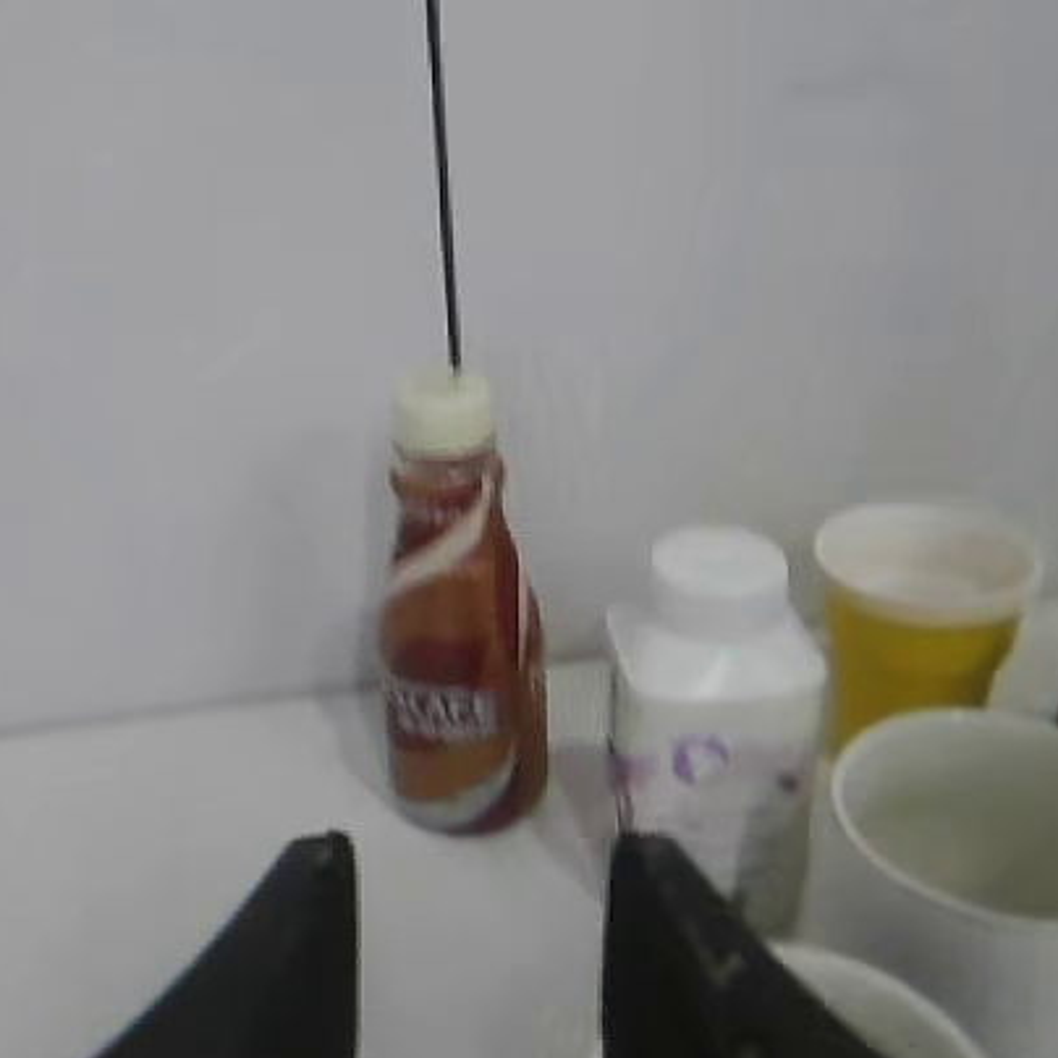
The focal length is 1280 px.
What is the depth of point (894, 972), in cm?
30.5
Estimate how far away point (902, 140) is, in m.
0.47
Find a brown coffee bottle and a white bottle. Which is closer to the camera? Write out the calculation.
Brown coffee bottle: at (462, 648), depth: about 41.3 cm
White bottle: at (718, 669), depth: about 36.0 cm
Compare the depths: 36.0 < 41.3
Closer to the camera: white bottle
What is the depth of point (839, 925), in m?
0.32
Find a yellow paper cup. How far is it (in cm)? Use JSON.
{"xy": [928, 582], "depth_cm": 44.8}
